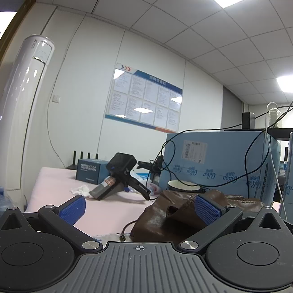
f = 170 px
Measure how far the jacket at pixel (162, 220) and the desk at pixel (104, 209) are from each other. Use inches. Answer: 8.4 in
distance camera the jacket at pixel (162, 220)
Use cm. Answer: 26.0 cm
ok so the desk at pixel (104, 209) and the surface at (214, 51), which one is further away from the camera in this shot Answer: the surface at (214, 51)
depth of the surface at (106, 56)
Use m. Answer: 1.990 m
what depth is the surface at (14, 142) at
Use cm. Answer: 107.8 cm
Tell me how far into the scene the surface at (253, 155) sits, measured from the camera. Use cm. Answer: 38.6 cm
